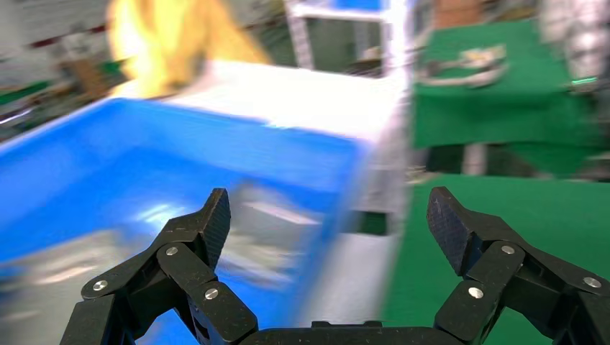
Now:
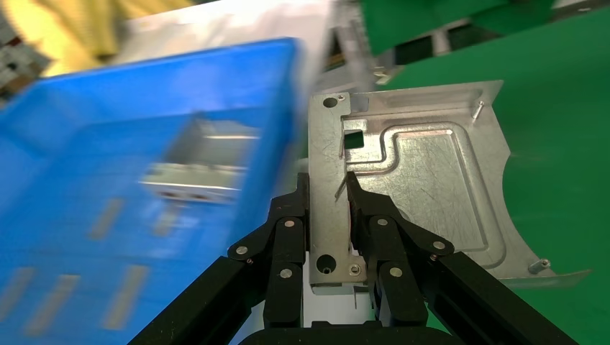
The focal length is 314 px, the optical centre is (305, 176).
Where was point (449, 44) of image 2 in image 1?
[482, 157]
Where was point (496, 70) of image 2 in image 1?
[533, 210]
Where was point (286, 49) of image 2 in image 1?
[360, 157]
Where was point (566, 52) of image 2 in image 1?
[606, 217]
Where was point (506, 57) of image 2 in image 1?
[544, 200]
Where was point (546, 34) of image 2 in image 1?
[587, 191]
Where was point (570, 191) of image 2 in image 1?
out of view
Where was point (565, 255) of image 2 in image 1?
out of view
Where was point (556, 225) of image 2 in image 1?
out of view
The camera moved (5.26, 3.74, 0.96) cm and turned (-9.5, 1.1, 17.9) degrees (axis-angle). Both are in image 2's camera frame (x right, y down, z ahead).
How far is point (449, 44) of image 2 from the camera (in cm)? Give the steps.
Same point in image 1: (482, 157)
Lens distortion: small
With the camera's turn undone = (482, 157) rotated by (9.5, -1.1, -17.9) degrees = (458, 50)
Shift in x = 458 − 449 = 9 px, too small to triangulate
Estimated depth ≈ 170.0 cm
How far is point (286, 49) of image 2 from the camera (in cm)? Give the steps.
Same point in image 1: (360, 157)
Lens distortion: small
With the camera's turn undone = (360, 157) rotated by (9.5, -1.1, -17.9) degrees = (338, 89)
Shift in x = 338 − 286 = 52 px
Pixels from centre = 338 − 305 = 33 px
Depth = (focal length × move right − pixels from centre × move ahead) / shift = (314 × 5.26 − 33 × 0.96) / 52 = (1651.64 − 31.68) / 52 = 1619.96 / 52 = 31.2 cm
